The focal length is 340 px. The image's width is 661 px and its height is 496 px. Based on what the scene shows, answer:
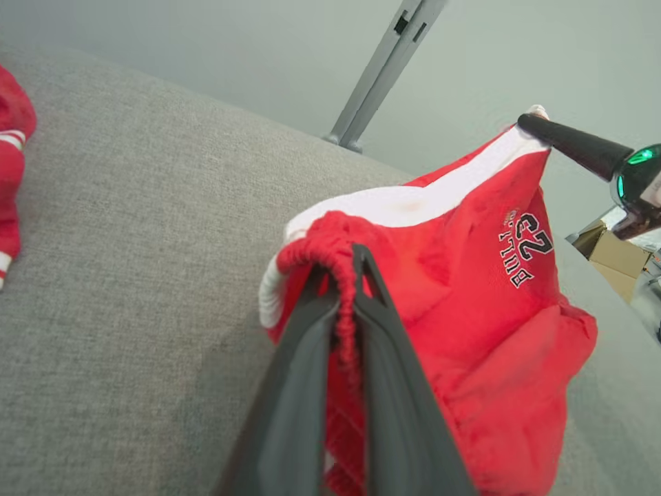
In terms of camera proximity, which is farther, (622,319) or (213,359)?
(622,319)

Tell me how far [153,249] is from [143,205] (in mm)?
30

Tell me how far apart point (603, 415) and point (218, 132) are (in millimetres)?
390

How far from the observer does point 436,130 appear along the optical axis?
693 millimetres

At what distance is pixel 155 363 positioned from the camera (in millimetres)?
136

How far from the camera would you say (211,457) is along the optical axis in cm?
12.7

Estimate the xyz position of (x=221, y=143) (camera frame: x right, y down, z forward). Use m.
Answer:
(-0.082, -0.079, 0.251)

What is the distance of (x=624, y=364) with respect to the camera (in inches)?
13.86

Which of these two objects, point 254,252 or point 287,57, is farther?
point 287,57

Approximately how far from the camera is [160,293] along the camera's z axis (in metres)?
0.15

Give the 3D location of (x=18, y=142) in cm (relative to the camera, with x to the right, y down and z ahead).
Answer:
(-12.7, -4.3, 13.1)

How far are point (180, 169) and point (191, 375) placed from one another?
12.9cm

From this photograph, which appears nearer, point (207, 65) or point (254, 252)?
point (254, 252)

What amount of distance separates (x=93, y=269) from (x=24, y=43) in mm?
186

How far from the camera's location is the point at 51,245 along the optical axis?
5.62 inches

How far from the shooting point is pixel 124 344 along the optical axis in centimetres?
13.4

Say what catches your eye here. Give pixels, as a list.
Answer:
- garment (478, 331)

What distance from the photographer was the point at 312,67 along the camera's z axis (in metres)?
0.56
